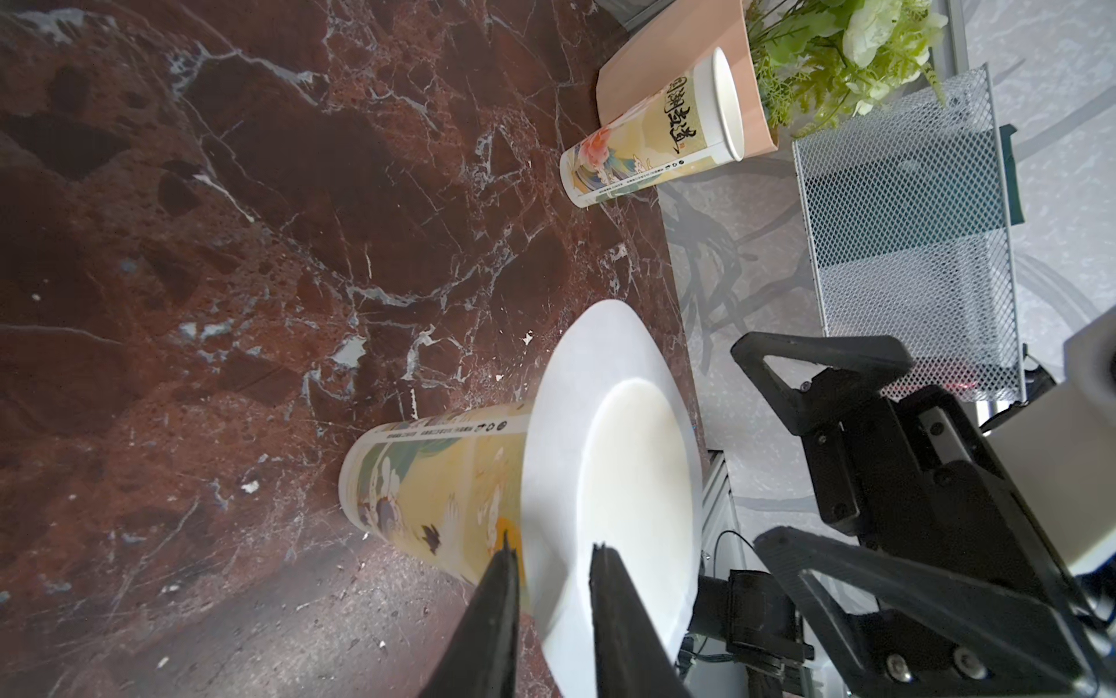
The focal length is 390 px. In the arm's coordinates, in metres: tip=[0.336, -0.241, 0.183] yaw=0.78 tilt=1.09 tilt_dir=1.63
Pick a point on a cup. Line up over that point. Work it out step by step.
Cup: pixel (435, 484)
Going straight down, the gripper lands at: (556, 569)
Offset right in the image ~ 0.015 m (as if seen from straight overhead; perspective puts the point's pixel left of the landing spot)
Offset up in the image ~ 0.015 m
Image right, in the arm's axes = (cos(yaw), sin(yaw)) = (cos(0.78), sin(0.78)) = (0.711, 0.703)
Image up, in the arm's axes = (-sin(yaw), cos(yaw)) = (-0.703, 0.711)
Move = offset right * image right + offset up * image up = 0.015 * (0.711, 0.703) + 0.015 * (-0.703, 0.711) = (0.000, 0.021) m
New position = tip + move = (0.336, -0.241) + (0.000, 0.021) = (0.336, -0.220) m
Length of the move = sqrt(0.000**2 + 0.021**2) = 0.021 m
Lined up before moving (within 0.02 m)? 0.021 >= 0.02, so no
